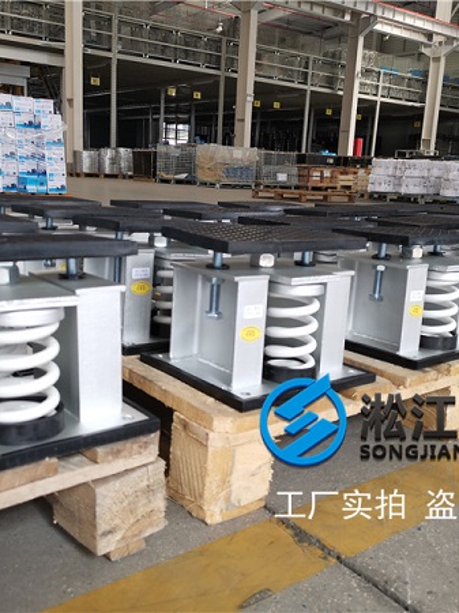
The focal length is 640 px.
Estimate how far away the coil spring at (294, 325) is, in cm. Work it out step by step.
Edges: (297, 285), (288, 378)
Actual size ≈ 13.6 cm
Size in the image = √((297 − 288)² + (378 − 285)²) = 93 px
Distance from the camera = focal length × actual size / size in the image = 640 × 13.6 / 93 = 93.6 cm
